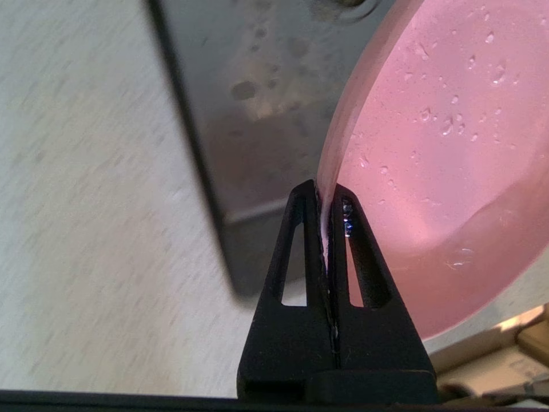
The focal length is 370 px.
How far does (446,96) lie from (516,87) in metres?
0.047

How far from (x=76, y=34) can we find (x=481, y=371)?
4.928ft

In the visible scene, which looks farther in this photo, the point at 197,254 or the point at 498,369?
the point at 498,369

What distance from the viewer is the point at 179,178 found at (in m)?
0.256

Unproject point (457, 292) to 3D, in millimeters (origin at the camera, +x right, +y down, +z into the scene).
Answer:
(102, 48, 204)

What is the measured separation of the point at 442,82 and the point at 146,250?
0.213 metres

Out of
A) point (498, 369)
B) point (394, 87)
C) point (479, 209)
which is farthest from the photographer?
point (498, 369)

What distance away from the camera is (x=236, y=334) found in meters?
0.303

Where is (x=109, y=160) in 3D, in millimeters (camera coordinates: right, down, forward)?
(-104, -28, 236)

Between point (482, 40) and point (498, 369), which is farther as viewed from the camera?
point (498, 369)

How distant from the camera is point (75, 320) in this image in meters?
0.267

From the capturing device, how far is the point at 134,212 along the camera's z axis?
25.3 cm

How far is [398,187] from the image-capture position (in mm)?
176

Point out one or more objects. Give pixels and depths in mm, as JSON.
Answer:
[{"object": "salmon-pink plate", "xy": [464, 155], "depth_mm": 187}]

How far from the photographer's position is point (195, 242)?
0.905ft

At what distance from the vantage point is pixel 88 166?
234 mm

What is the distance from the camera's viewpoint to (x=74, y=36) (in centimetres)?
22.0

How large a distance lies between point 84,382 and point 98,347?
30mm
